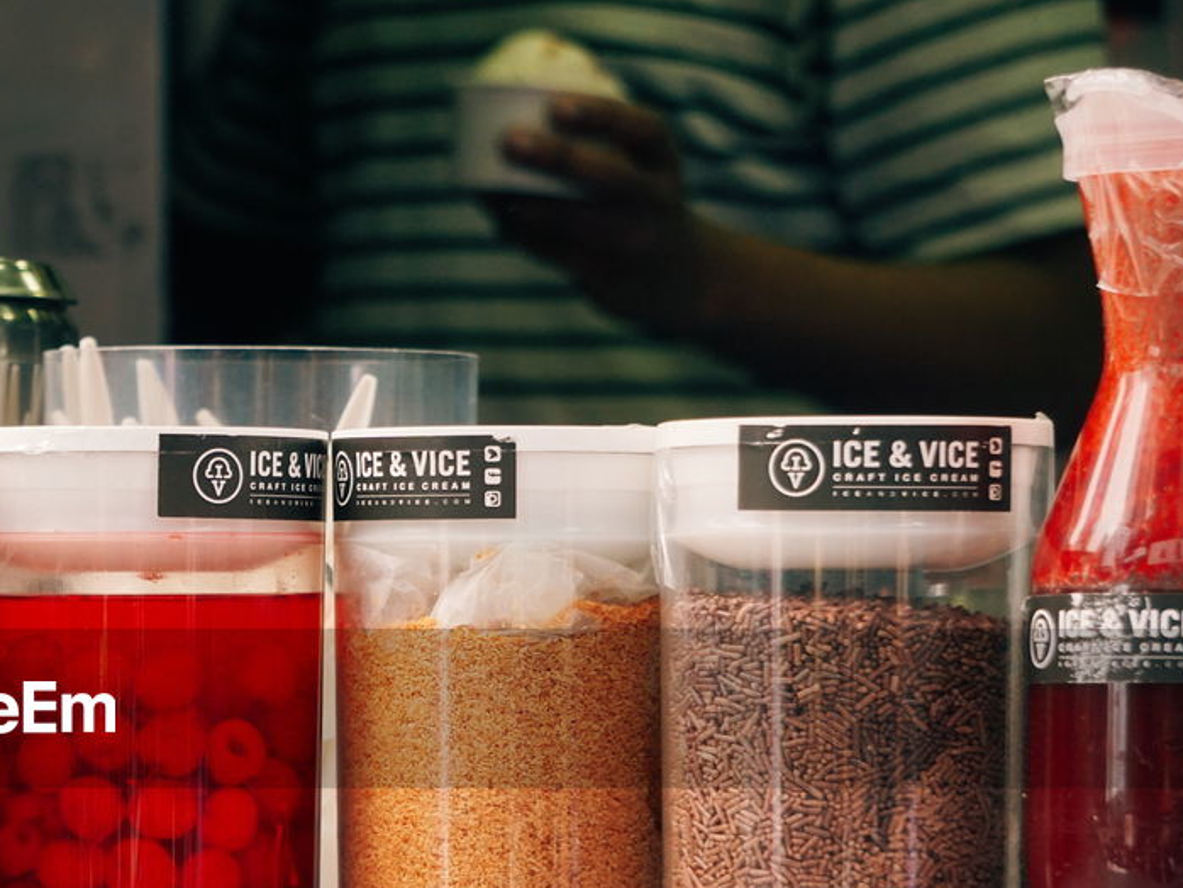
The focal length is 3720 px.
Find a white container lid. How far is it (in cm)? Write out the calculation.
Position in the image: (844, 527)
Endpoints: (658, 497), (1031, 510)
Apparent span = √((1031 − 658)² + (510 − 497)²) = 373 px
Actual span ≈ 11.4 cm
Distance = focal length × actual span ÷ apparent span = 3720 × 11.4 ÷ 373 = 113.7 cm
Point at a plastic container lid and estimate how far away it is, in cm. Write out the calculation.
Position in the image: (733, 426)
Endpoints: (655, 431), (1053, 426)
Apparent span = √((1053 − 655)² + (431 − 426)²) = 398 px
Actual span ≈ 12.2 cm
Distance = focal length × actual span ÷ apparent span = 3720 × 12.2 ÷ 398 = 114.0 cm
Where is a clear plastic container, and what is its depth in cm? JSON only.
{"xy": [844, 690], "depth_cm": 112.1}
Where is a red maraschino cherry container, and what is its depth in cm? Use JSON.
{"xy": [138, 697], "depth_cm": 115.5}
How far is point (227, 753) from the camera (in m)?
1.160
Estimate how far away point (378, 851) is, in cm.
116.5
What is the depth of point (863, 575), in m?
1.126
